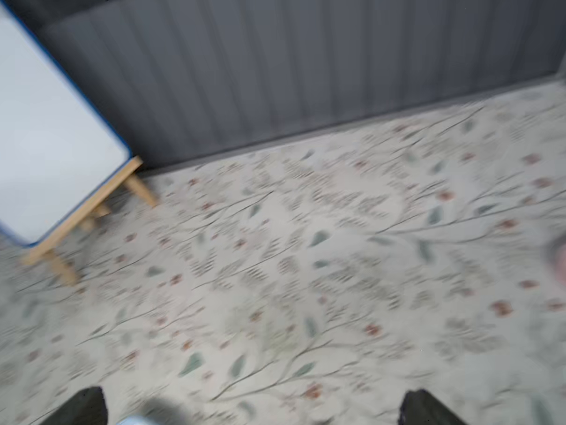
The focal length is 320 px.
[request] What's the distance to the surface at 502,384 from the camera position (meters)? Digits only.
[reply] 0.31
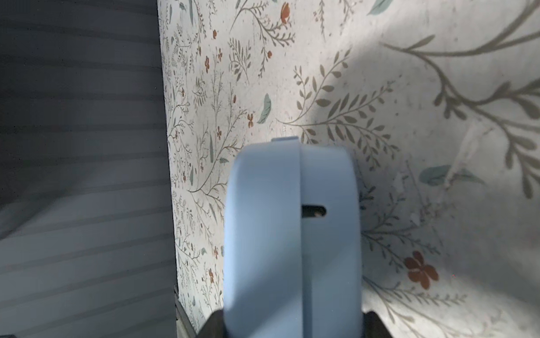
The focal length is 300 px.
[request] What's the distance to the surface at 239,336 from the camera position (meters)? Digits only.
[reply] 0.08
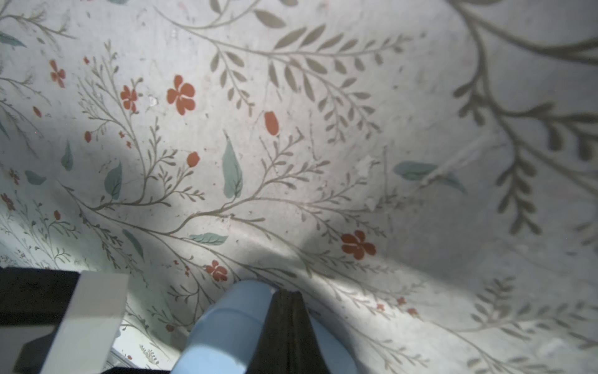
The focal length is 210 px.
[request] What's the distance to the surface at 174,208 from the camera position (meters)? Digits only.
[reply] 0.13
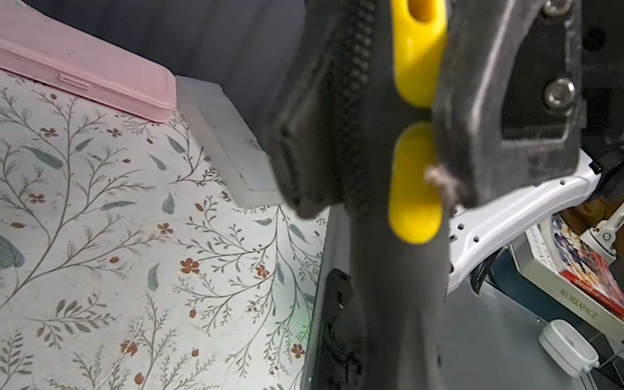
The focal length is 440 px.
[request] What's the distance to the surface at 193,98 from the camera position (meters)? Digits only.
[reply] 0.60
